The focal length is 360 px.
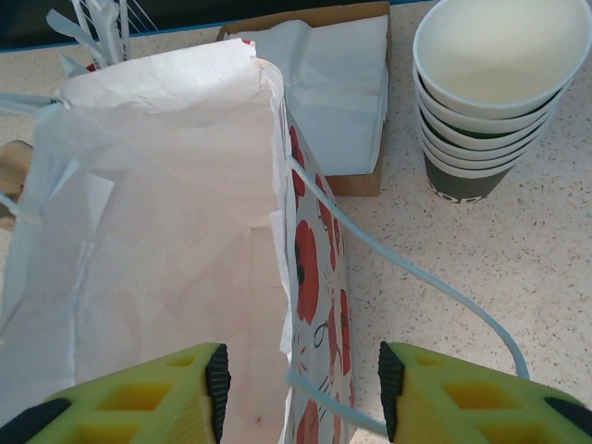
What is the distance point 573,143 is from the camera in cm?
34.8

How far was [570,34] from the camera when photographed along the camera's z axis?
0.18 m

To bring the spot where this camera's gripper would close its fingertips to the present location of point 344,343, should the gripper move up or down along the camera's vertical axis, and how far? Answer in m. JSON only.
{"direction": "down", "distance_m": 0.063}

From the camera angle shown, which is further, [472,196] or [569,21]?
[472,196]

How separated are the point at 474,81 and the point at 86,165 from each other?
22.6 cm

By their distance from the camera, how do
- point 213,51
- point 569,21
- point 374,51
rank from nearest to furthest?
point 213,51 → point 569,21 → point 374,51

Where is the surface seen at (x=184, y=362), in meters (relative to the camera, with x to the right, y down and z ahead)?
(-0.025, 0.030, 0.079)

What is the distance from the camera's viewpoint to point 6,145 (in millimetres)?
463

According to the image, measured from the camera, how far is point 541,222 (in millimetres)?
337

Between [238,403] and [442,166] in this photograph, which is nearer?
[442,166]

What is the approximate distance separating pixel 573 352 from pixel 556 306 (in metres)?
0.04

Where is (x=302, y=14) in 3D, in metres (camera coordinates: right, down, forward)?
(0.006, -0.251, 0.427)

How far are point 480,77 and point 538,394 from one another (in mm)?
197

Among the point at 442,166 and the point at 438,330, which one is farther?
the point at 438,330

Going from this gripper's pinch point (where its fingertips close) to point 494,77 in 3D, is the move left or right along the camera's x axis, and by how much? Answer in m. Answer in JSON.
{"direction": "right", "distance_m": 0.112}

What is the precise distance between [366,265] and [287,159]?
0.826 feet

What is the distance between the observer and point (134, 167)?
0.23 metres

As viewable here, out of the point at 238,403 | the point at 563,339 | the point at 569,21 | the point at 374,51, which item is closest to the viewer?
the point at 569,21

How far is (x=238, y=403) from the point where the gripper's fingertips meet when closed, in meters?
0.32

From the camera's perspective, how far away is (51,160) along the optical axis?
18.1 centimetres

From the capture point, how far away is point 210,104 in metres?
0.19

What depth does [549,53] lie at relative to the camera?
19.0 centimetres

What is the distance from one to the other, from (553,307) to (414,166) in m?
0.18

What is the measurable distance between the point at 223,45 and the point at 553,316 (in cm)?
33.9

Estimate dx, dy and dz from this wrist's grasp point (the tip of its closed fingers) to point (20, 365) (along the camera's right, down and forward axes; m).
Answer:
(-0.128, 0.030, 0.071)

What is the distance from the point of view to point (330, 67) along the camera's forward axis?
1.328 feet

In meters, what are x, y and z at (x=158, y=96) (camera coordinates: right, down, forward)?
(-0.071, -0.066, 0.184)
